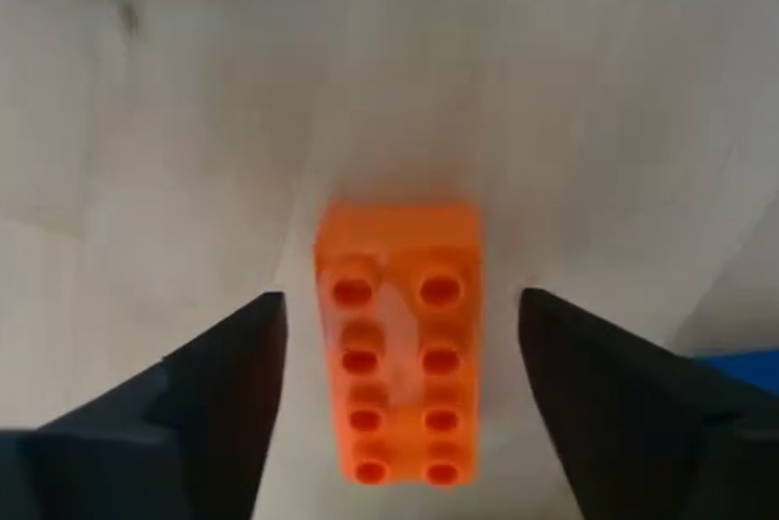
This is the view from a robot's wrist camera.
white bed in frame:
no
